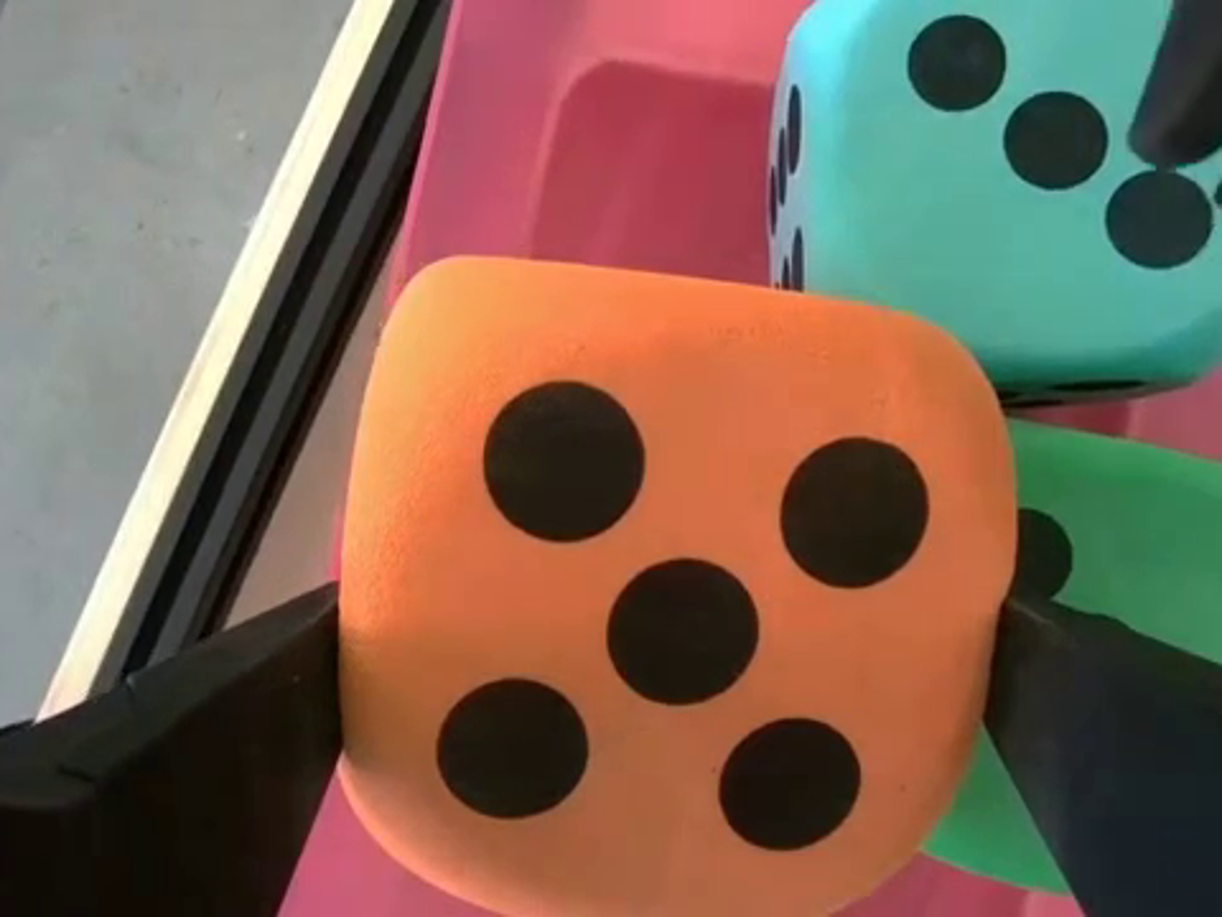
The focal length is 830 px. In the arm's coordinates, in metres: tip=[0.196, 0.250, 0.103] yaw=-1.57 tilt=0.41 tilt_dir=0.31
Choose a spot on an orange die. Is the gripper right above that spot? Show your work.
Orange die: pixel (675, 599)
Spot straight below the gripper: (668, 609)
Error right in the image: about 0.001 m
Error up in the image: about 0.003 m
Image right, in the arm's axes = (cos(yaw), sin(yaw)) = (cos(-1.57), sin(-1.57)) = (0.001, -1.000)
Image up, in the arm's axes = (-sin(yaw), cos(yaw)) = (1.000, 0.001)
Move = error right * image right + error up * image up = 0.001 * (0.001, -1.000) + 0.003 * (1.000, 0.001) = (0.003, -0.001) m
Goal = tip + move = (0.196, 0.250) + (0.003, -0.001) = (0.199, 0.249) m
Length of the move = sqrt(0.003^2 + (-0.001)^2) = 0.003 m
Lined up (within 0.02 m)? 0.003 < 0.02, so yes
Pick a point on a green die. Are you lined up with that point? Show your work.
Green die: pixel (1159, 574)
Spot straight below the gripper: (668, 609)
Error right in the image: about 0.067 m
Error up in the image: about 0.003 m
Image right, in the arm's axes = (cos(yaw), sin(yaw)) = (cos(-1.57), sin(-1.57)) = (0.001, -1.000)
Image up, in the arm's axes = (-sin(yaw), cos(yaw)) = (1.000, 0.001)
Move = error right * image right + error up * image up = 0.067 * (0.001, -1.000) + 0.003 * (1.000, 0.001) = (0.003, -0.067) m
Goal = tip + move = (0.196, 0.250) + (0.003, -0.067) = (0.199, 0.183) m
Length of the move = sqrt(0.003^2 + (-0.067)^2) = 0.067 m
Lined up (within 0.02 m)? 0.067 >= 0.02, so no
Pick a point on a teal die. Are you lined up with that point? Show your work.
Teal die: pixel (996, 177)
Spot straight below the gripper: (668, 609)
Error right in the image: about 0.045 m
Error up in the image: about 0.059 m
Image right, in the arm's axes = (cos(yaw), sin(yaw)) = (cos(-1.57), sin(-1.57)) = (0.001, -1.000)
Image up, in the arm's axes = (-sin(yaw), cos(yaw)) = (1.000, 0.001)
Move = error right * image right + error up * image up = 0.045 * (0.001, -1.000) + 0.059 * (1.000, 0.001) = (0.059, -0.045) m
Goal = tip + move = (0.196, 0.250) + (0.059, -0.045) = (0.255, 0.205) m
Length of the move = sqrt(0.059^2 + (-0.045)^2) = 0.074 m
Lined up (within 0.02 m)? 0.074 >= 0.02, so no
